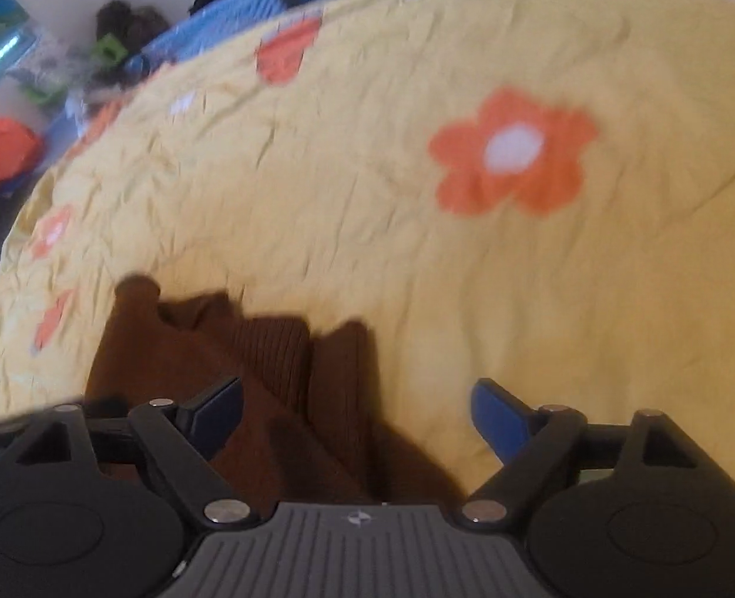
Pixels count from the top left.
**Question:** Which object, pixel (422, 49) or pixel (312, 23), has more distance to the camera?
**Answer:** Probably pixel (312, 23).

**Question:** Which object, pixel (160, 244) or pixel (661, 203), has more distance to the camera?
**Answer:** Probably pixel (160, 244).

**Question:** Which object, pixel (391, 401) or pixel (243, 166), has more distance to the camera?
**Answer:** Probably pixel (243, 166).

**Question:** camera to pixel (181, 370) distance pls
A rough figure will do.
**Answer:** 0.20 m from the camera.

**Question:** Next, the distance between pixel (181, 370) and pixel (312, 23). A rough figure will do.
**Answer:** Close to 0.43 m.

